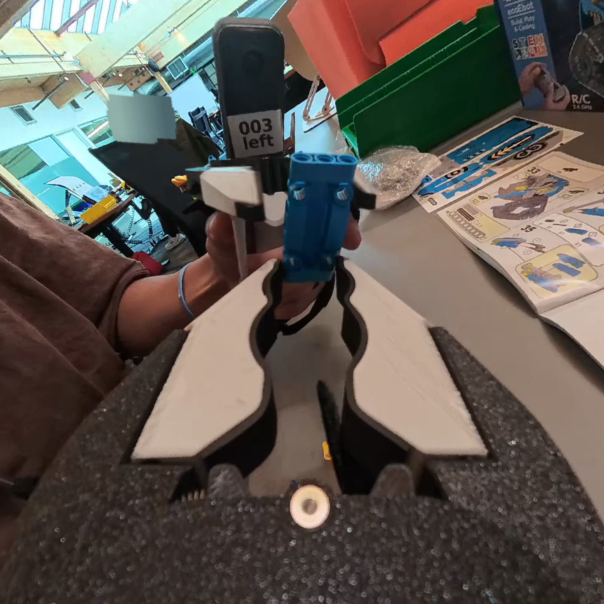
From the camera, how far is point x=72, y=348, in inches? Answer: 14.4in
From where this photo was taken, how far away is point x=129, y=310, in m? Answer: 0.425m
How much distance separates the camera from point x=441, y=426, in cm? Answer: 6.7cm
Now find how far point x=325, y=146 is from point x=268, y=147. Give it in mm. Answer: 644mm
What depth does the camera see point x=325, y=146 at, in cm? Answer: 82.8cm
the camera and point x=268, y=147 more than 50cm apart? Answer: no
